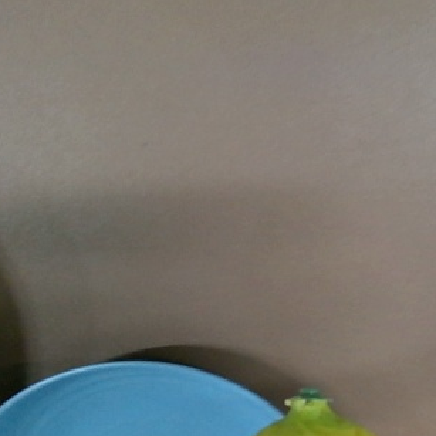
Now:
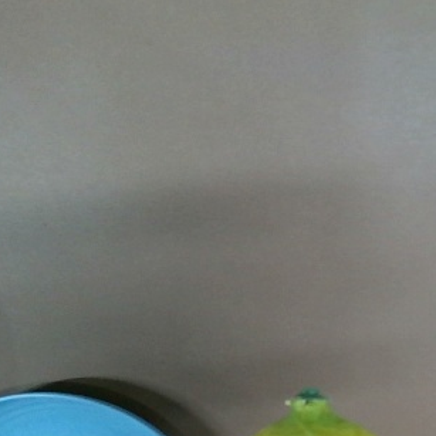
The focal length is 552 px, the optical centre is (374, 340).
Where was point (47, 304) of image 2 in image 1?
[139, 250]
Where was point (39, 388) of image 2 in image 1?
[120, 359]
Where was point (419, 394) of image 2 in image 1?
out of view
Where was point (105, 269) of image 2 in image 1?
[218, 205]
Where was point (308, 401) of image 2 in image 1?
moved
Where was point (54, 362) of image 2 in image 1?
[143, 326]
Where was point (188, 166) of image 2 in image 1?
[334, 73]
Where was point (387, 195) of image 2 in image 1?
out of view
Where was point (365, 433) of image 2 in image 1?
moved
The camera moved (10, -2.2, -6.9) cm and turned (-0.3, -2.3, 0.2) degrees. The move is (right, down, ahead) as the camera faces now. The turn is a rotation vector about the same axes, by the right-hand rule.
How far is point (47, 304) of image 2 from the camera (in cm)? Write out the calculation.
Same point in image 1: (139, 250)
Lens distortion: small
Without the rotation = (139, 250) rotated by (0.3, 2.3, -0.2) degrees = (164, 249)
Shift in x = 164 - 47 = 117 px
Pixels from centre = 164 - 374 = -210 px
Depth = (focal length * move right - pixels from centre * move ahead) / shift = (552 * 10 - (-210) * (-6.9)) / 117 = (5520 - 1449) / 117 = 4071 / 117 = 34.8 cm
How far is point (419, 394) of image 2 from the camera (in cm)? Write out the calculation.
Same point in image 1: out of view, so can't triangulate
Depth ≈ 37.0 cm
